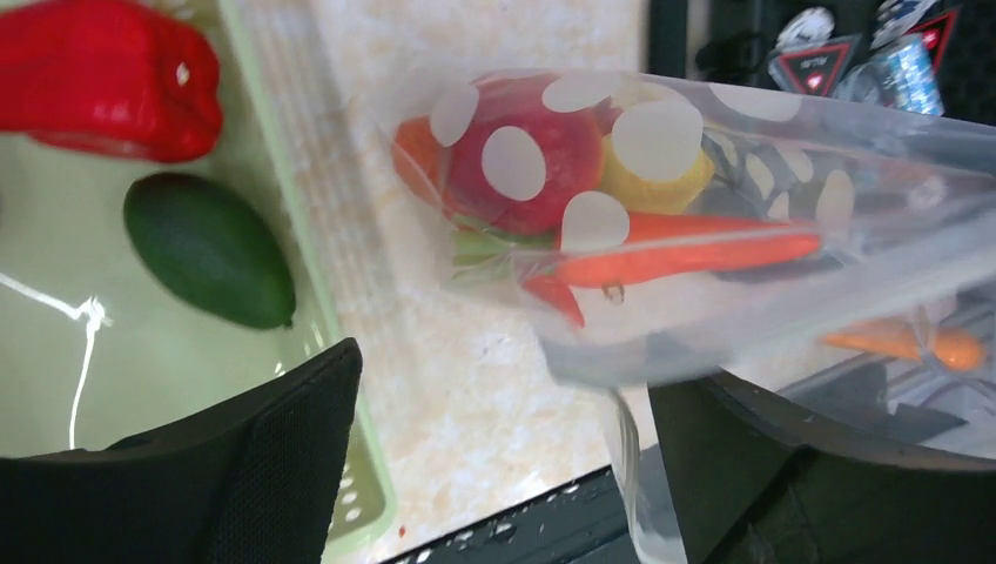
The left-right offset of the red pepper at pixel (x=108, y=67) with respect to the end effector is 7 inches left.
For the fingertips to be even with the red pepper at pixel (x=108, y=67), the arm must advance 5 inches.
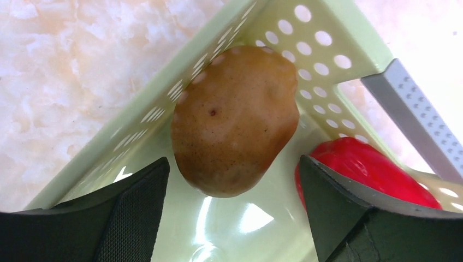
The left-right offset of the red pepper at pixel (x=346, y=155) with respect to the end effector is 3 inches right.
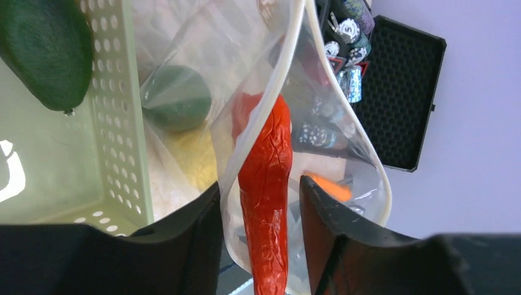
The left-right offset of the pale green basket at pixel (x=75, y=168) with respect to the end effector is 7 inches left.
